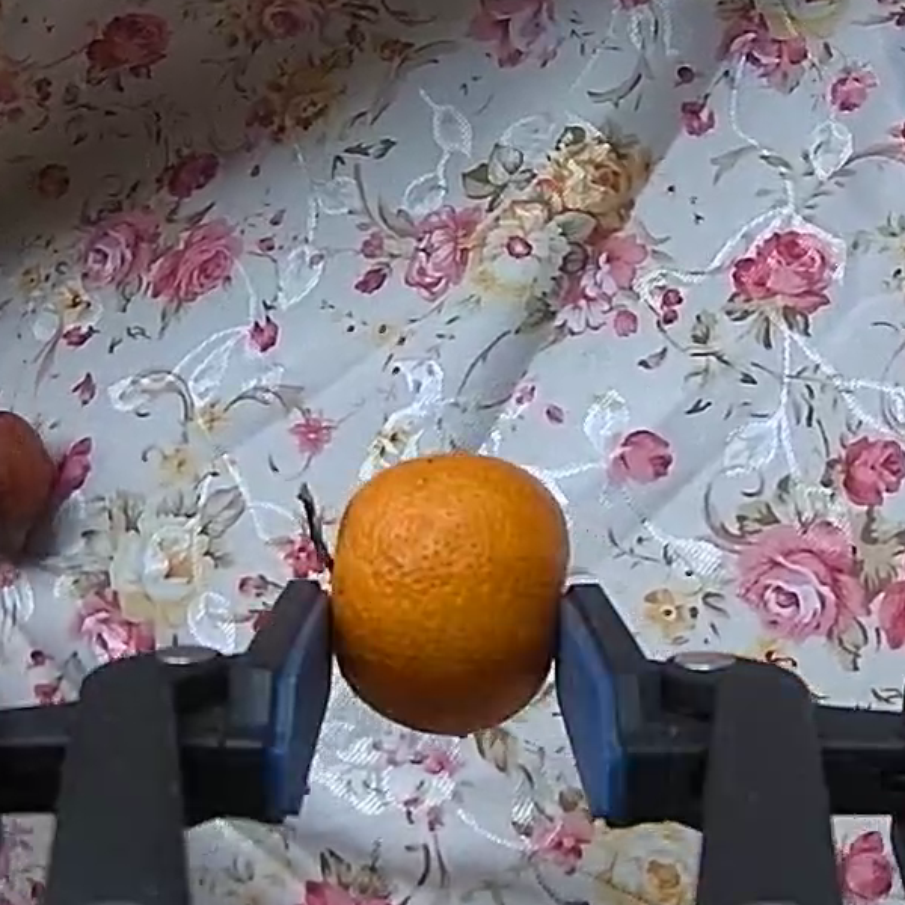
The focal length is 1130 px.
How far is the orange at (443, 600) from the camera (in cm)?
14.6
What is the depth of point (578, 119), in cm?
30.4
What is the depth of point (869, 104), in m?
0.293
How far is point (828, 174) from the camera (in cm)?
28.7
